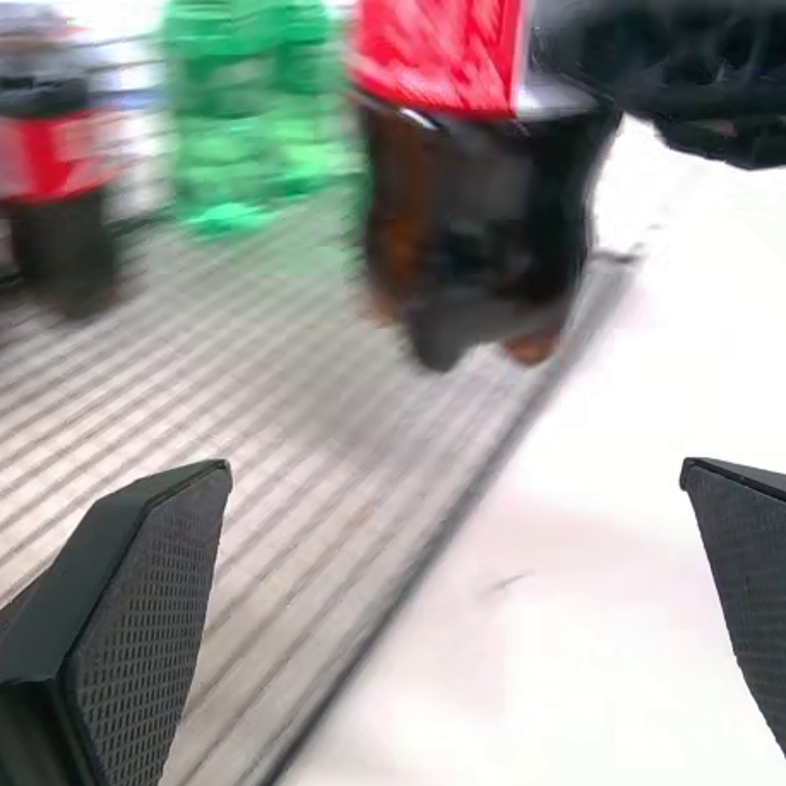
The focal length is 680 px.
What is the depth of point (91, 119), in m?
0.26
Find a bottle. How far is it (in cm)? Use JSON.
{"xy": [218, 41], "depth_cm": 31.4}
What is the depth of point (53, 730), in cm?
5.9
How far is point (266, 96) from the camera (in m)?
0.35
